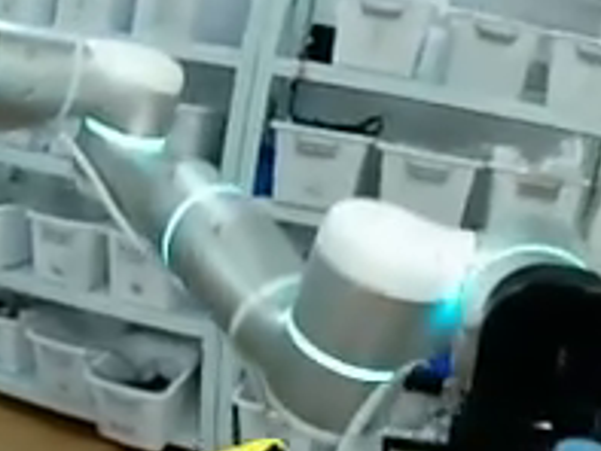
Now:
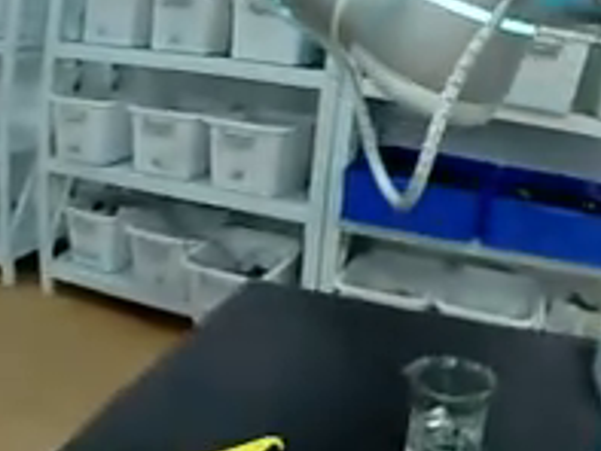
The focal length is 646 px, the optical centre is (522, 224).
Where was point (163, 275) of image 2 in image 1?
[66, 383]
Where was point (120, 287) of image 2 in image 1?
[24, 390]
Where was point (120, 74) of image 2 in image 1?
[19, 174]
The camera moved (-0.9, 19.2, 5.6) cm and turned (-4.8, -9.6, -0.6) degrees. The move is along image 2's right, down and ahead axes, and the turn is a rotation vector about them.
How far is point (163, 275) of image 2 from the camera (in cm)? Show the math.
In image 1: (66, 383)
Lens distortion: too large to triangulate
Depth: about 197.3 cm
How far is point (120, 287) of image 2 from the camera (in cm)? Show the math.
In image 1: (24, 390)
Lens distortion: too large to triangulate
Depth: about 200.4 cm
